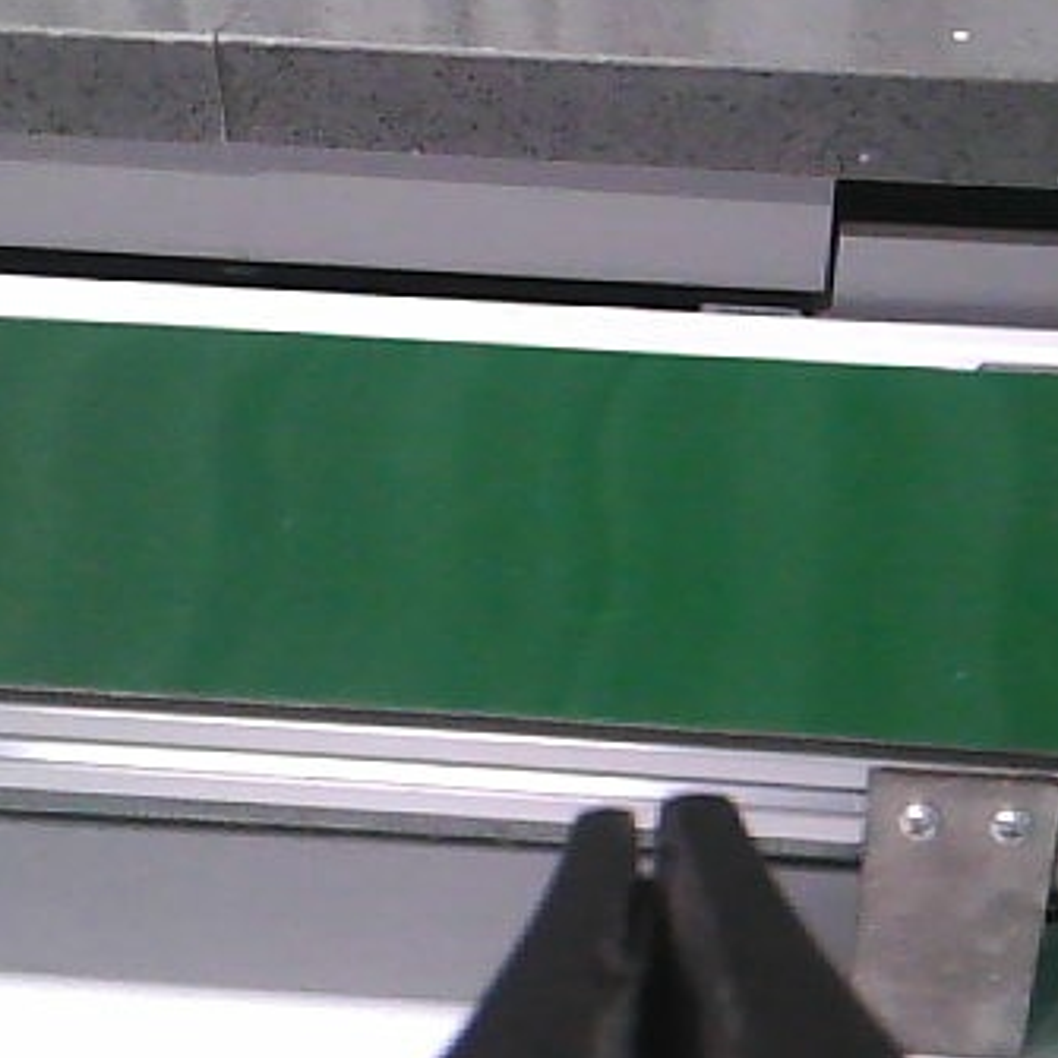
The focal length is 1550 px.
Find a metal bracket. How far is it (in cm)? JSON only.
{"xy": [958, 841], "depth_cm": 27.5}
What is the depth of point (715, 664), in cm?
29.1
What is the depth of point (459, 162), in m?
0.568
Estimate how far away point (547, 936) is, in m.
0.092
